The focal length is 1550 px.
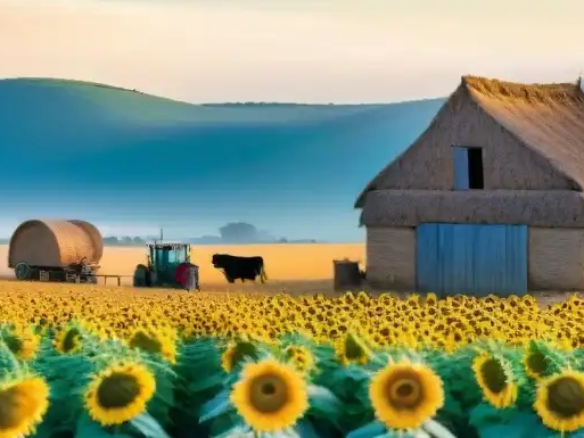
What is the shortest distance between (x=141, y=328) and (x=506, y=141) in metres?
28.1

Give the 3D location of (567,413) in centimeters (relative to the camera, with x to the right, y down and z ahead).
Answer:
(173, 122, 979)

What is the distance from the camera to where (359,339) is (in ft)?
37.4

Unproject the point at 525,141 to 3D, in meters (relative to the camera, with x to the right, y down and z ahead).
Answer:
(5.94, -1.97, 39.34)

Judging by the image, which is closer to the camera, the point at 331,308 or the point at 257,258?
the point at 331,308

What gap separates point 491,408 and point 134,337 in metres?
3.07

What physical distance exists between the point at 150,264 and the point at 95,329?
3434 centimetres

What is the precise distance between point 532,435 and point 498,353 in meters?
0.71

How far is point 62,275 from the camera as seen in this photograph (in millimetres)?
51433

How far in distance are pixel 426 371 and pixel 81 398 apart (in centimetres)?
270

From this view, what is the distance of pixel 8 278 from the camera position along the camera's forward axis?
54856 millimetres

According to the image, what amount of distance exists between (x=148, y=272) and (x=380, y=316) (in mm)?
33450

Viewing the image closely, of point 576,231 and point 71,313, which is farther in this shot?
point 576,231

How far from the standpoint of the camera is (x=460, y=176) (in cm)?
4075

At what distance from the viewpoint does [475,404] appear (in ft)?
36.1

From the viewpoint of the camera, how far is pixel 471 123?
133 ft

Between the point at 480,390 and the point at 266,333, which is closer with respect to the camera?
the point at 480,390

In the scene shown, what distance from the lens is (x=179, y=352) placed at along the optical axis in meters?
12.3

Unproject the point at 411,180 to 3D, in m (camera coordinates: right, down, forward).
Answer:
(3.24, -1.05, 42.06)

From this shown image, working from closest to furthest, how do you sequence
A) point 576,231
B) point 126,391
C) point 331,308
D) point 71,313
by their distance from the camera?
point 126,391 < point 331,308 < point 71,313 < point 576,231

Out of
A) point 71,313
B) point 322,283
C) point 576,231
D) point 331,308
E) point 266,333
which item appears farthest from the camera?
point 322,283

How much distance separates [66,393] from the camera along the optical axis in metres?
11.1

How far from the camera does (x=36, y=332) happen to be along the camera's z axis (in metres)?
15.0
